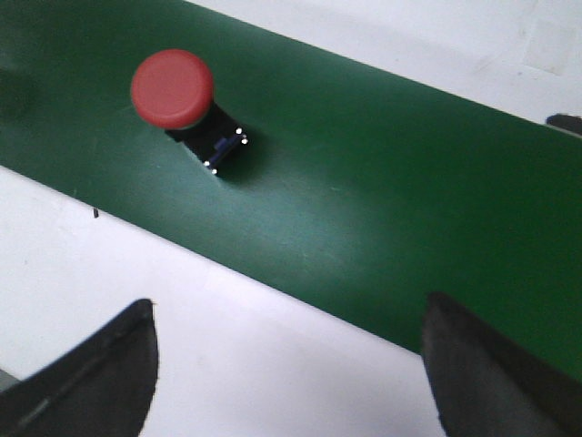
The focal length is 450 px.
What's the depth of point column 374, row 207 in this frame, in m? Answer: 0.260m
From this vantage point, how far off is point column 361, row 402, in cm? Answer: 30.7cm
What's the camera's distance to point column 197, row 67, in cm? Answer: 18.8cm
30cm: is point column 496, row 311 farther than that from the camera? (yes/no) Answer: No
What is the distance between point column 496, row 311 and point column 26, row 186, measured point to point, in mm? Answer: 350mm
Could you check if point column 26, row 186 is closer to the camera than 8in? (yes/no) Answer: No
